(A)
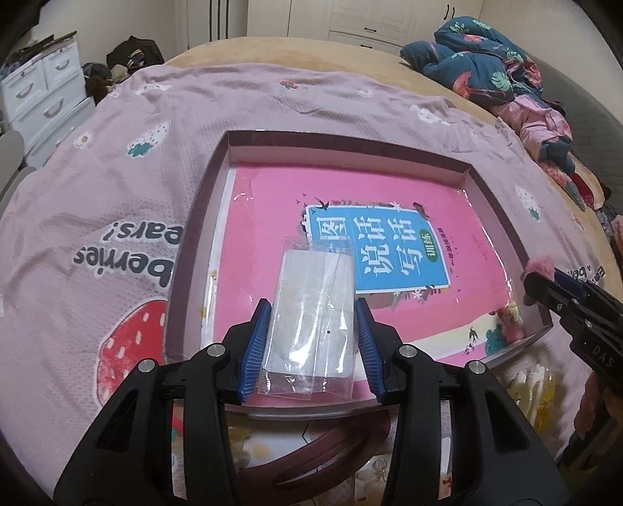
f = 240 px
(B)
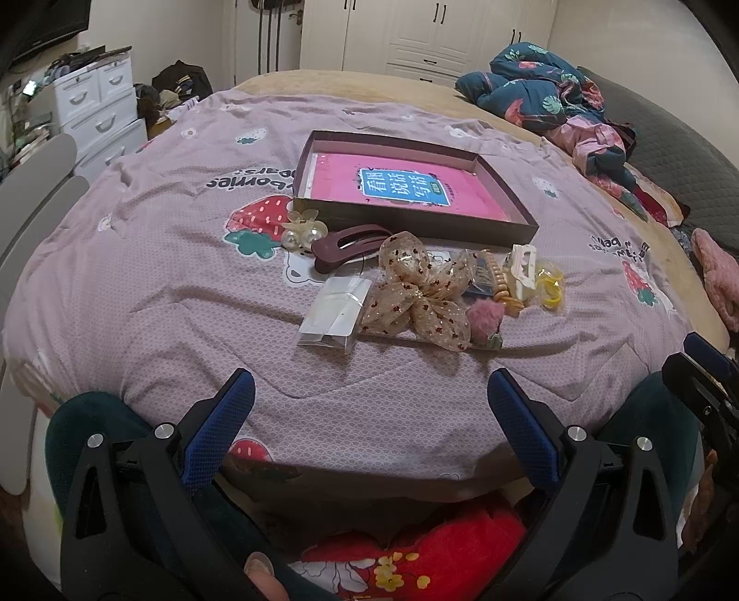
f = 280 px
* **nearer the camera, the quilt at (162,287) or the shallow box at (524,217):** The quilt.
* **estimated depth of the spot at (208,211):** 29.1 cm.
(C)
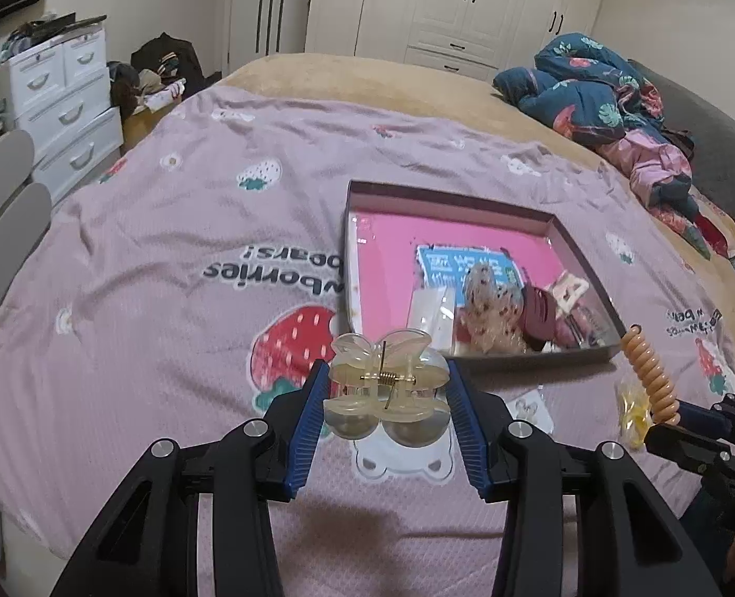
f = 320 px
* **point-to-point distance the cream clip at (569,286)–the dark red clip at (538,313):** 7.9 cm.
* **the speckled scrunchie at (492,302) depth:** 27.4 cm.
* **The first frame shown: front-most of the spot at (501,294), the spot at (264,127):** The spot at (501,294).
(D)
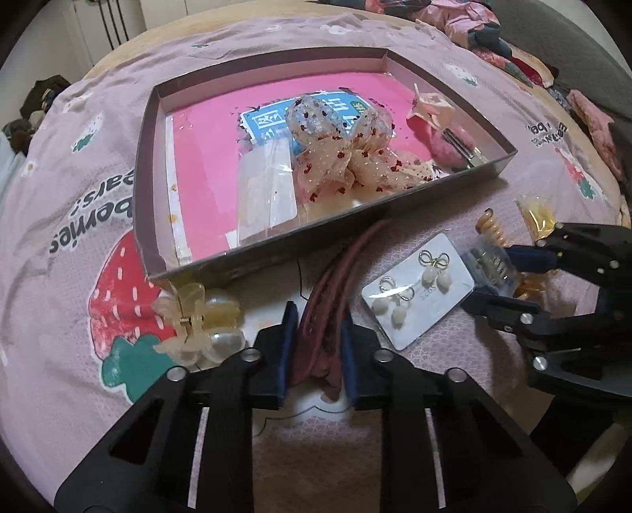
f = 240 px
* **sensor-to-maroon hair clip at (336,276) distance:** 11.6 cm.
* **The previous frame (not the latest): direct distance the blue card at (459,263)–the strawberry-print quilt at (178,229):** 31.3 cm.
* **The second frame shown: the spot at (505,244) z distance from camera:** 33.0 cm.
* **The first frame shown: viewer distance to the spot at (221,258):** 16.9 cm.
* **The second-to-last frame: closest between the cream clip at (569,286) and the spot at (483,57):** The cream clip at (569,286).
